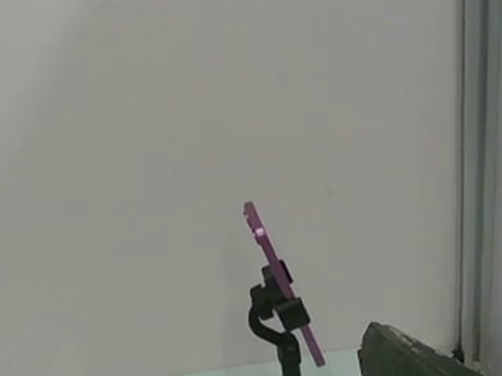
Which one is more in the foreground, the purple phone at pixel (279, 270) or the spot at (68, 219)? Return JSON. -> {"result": "purple phone at pixel (279, 270)"}
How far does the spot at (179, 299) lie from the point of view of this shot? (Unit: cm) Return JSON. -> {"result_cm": 76.7}
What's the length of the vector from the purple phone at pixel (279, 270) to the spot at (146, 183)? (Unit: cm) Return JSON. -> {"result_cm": 24.2}
